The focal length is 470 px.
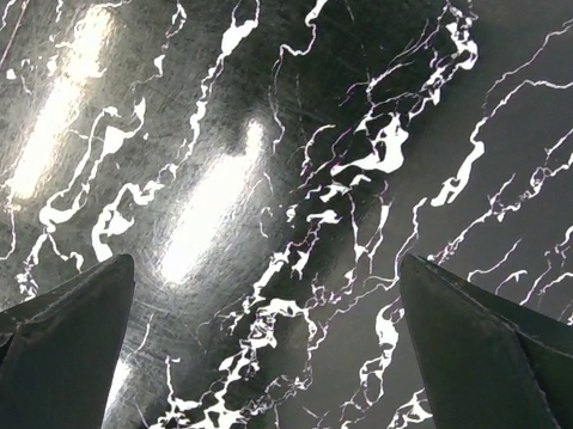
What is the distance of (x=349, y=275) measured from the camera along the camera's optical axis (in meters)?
0.35

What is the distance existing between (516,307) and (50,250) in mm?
333

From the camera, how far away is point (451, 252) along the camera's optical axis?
34.3 centimetres

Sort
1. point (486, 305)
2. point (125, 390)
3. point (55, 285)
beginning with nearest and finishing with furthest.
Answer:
point (486, 305) < point (55, 285) < point (125, 390)

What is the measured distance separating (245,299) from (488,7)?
25.8 cm

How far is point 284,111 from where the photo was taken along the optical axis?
1.027ft

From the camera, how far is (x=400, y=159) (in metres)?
0.32

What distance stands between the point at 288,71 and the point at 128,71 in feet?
0.35

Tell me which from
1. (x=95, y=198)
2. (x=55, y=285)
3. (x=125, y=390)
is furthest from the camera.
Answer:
(x=125, y=390)

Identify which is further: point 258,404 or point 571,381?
point 258,404

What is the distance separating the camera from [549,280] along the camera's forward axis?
34.8 centimetres

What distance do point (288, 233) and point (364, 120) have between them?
0.313 ft

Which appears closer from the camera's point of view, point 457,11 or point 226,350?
point 457,11

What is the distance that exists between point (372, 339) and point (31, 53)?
1.045 ft

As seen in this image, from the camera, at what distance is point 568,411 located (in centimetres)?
6.8

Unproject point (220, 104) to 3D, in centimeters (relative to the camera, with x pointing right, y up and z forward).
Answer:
(-4.4, 7.4, 31.2)

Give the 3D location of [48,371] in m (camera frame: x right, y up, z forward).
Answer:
(-0.048, -0.032, 0.093)

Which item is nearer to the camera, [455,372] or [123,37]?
[455,372]

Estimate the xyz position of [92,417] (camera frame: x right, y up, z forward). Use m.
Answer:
(-0.048, -0.051, 0.116)

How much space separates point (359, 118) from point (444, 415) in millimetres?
228

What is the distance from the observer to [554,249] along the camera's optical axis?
341 mm

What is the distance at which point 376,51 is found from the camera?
0.988 ft

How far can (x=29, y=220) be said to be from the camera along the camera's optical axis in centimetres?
33.8
